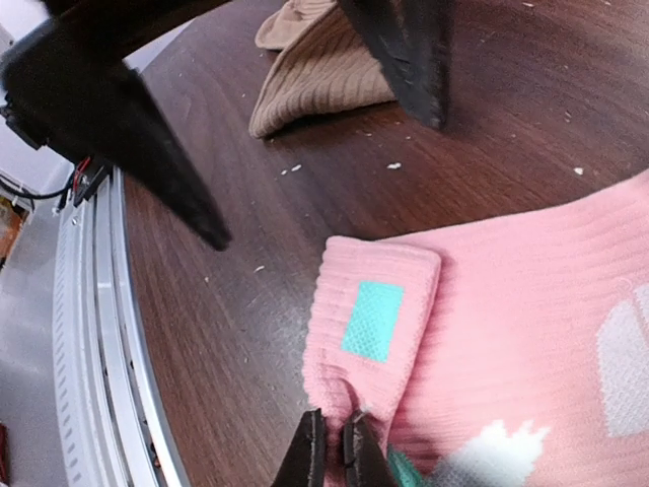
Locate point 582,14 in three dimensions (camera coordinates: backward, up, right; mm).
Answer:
(-118, 118, 132)

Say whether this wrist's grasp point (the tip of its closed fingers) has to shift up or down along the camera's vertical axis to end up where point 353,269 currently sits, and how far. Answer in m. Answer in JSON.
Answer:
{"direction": "up", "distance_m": 0.046}

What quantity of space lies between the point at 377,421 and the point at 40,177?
0.708 meters

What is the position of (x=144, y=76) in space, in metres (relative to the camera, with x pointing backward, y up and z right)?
(-0.426, 0.248, -0.279)

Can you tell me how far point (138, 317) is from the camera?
0.589ft

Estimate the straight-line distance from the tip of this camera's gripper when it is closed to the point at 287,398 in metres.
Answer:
0.029

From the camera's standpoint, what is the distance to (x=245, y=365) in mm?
129

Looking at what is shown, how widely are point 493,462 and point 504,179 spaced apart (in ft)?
0.300

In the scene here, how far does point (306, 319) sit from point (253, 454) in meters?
0.058

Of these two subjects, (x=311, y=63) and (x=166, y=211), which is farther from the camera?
(x=166, y=211)

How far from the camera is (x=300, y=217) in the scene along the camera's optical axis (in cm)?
14.8

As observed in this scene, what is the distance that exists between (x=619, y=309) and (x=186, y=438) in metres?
0.171

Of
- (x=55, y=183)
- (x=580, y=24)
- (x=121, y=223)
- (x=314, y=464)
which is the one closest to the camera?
(x=314, y=464)

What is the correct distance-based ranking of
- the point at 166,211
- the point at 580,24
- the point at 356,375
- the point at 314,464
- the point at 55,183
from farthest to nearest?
1. the point at 55,183
2. the point at 166,211
3. the point at 580,24
4. the point at 356,375
5. the point at 314,464

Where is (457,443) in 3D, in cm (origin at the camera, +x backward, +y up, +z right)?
(-7.7, -5.5, 3.5)

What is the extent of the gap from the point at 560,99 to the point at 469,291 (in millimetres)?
91

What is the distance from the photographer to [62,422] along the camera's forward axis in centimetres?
17.9

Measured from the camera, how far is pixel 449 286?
0.320 feet

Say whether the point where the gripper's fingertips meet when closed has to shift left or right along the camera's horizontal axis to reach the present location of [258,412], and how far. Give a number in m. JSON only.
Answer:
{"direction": "left", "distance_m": 0.029}

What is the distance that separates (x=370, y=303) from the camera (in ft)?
0.332

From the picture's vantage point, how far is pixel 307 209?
148 millimetres

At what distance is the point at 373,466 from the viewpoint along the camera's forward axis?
0.206 feet

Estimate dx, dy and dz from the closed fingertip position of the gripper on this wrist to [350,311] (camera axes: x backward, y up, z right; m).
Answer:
(-0.012, 0.033, 0.005)

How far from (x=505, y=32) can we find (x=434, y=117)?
0.275ft

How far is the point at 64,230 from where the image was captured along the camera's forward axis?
0.318 m

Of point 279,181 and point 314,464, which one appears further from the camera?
point 279,181

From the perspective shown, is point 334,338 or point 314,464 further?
point 334,338
